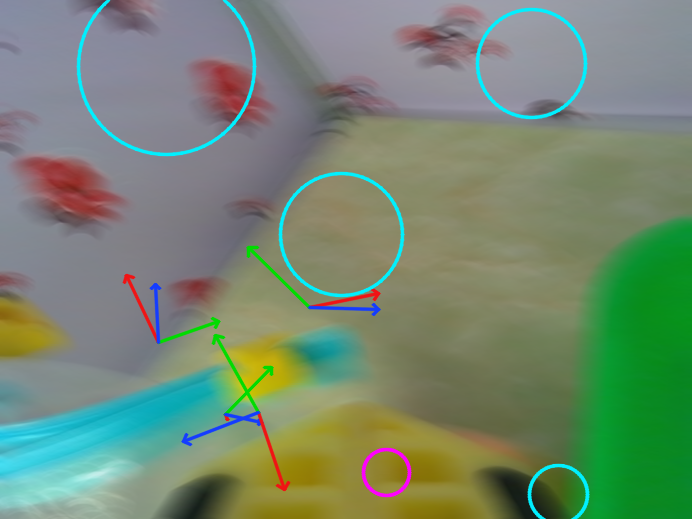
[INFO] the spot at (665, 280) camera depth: 10.1 inches
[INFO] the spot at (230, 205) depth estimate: 28.5 inches
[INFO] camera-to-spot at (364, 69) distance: 25.1 inches
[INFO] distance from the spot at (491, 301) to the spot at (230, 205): 19.3 inches
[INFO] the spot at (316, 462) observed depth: 2.8 inches
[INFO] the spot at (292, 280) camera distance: 22.1 inches
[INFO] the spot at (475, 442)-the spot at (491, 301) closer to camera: the spot at (475, 442)
